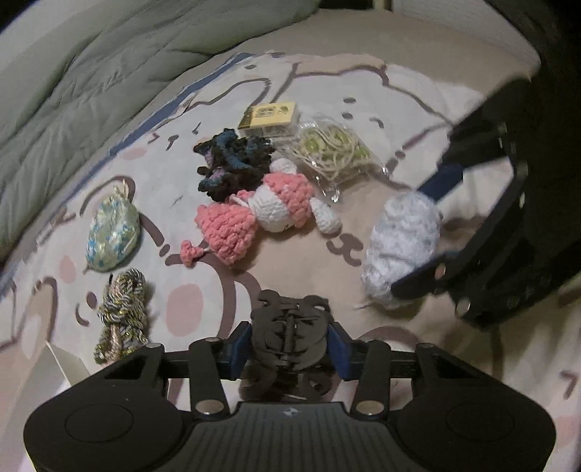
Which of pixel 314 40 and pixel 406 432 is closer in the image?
pixel 406 432

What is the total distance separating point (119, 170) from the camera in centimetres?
33.2

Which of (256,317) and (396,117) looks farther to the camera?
(396,117)

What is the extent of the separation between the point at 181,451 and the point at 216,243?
168mm

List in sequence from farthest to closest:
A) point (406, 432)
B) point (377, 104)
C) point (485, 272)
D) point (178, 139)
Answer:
1. point (178, 139)
2. point (377, 104)
3. point (485, 272)
4. point (406, 432)

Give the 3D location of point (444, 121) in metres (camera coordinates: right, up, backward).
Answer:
(0.212, 0.198, -0.289)

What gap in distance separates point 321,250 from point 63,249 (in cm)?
34.1

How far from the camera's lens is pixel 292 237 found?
0.238 m

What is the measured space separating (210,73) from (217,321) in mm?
571

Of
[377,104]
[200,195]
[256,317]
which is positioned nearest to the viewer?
[256,317]

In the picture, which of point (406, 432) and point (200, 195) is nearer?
point (406, 432)

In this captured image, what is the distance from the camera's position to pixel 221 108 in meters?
0.372

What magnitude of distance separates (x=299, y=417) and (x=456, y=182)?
0.168 m

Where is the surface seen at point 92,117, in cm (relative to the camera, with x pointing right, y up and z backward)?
(-43.6, 32.7, -41.2)

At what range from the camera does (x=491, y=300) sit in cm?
8.0

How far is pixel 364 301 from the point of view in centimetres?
19.8

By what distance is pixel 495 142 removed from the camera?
0.348 feet

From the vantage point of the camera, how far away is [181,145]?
0.341 metres

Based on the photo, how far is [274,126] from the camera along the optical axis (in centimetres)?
30.4

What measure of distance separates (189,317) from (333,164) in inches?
7.33

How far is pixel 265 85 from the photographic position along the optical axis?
0.390 meters

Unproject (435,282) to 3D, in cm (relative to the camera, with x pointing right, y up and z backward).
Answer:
(6.9, -0.8, -11.6)

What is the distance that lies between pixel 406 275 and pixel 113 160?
43.8 centimetres
